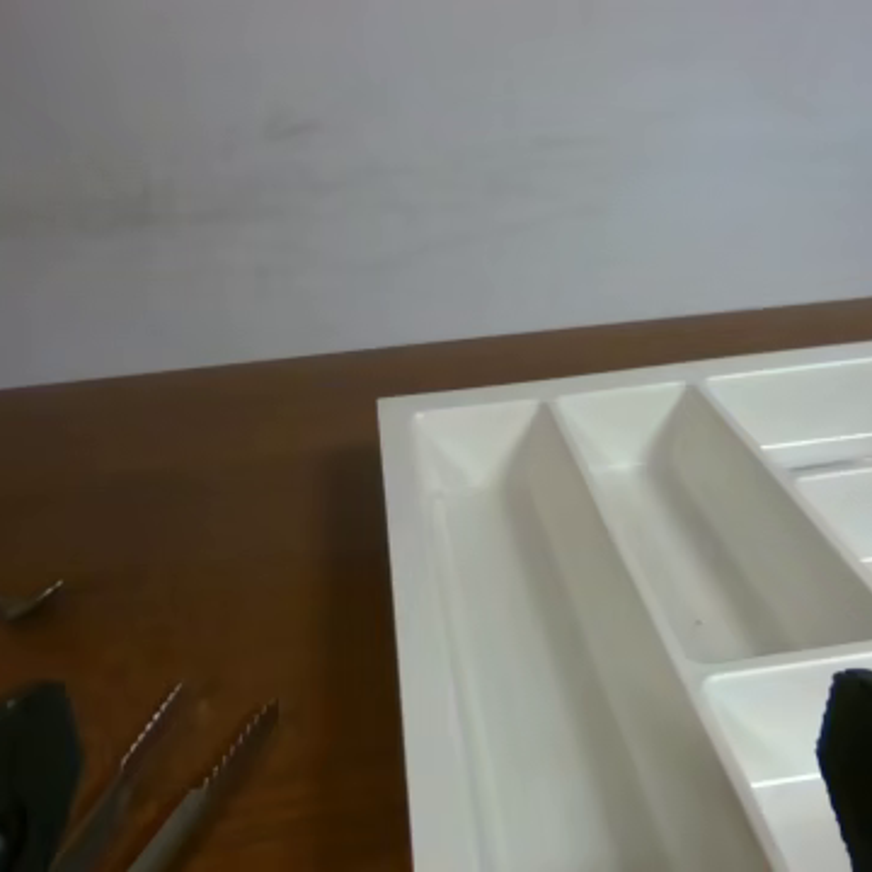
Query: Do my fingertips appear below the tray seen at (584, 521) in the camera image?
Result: Yes
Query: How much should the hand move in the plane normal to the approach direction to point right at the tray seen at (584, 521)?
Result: 5.8 cm right, 11.9 cm down
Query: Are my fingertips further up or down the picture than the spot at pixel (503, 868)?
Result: Up
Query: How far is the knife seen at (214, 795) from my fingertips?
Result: Approx. 22.8 cm
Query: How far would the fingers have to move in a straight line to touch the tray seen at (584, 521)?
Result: Approx. 26.8 cm
